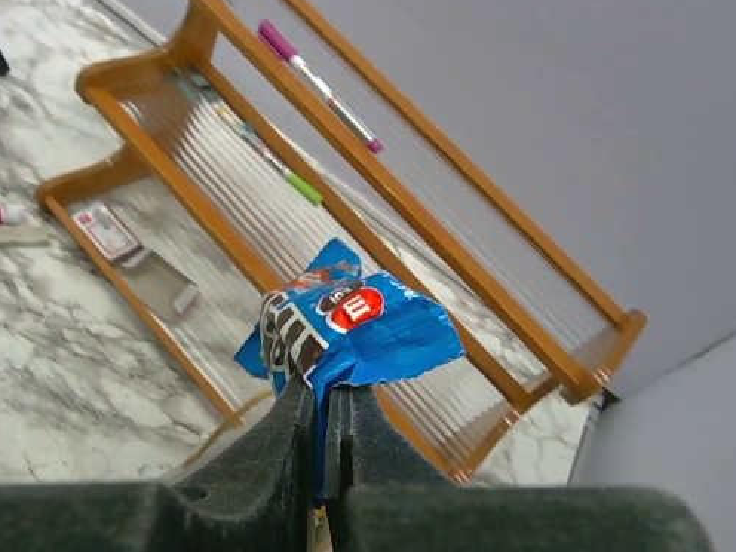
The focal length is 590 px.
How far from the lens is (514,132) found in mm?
712

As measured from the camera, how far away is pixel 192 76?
0.601 metres

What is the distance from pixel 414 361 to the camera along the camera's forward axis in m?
0.133

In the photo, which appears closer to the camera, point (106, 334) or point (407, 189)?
point (407, 189)

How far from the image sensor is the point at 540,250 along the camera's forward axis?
17.89 inches

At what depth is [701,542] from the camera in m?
0.033

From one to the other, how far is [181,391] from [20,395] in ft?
0.463

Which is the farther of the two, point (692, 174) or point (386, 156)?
point (692, 174)

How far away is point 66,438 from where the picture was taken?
1.640ft

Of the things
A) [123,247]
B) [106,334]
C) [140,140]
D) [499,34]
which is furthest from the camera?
[499,34]

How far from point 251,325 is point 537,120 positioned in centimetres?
40.5

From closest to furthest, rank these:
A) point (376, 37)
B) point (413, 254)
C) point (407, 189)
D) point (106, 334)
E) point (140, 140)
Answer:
point (407, 189) → point (140, 140) → point (106, 334) → point (376, 37) → point (413, 254)

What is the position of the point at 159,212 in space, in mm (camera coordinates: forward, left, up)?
(680, 244, 73)

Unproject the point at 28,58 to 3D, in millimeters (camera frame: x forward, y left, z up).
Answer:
(736, 428, 274)

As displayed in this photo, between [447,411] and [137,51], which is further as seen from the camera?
[137,51]

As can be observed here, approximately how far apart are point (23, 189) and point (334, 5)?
0.423 meters

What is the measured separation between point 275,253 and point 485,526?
513mm

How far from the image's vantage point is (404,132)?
0.470 meters

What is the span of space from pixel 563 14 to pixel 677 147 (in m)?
0.186

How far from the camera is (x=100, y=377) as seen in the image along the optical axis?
0.543m

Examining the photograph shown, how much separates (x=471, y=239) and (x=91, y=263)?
407 millimetres

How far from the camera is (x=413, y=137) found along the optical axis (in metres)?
0.472

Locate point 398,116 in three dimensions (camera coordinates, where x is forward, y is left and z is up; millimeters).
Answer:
(480, -24, 128)
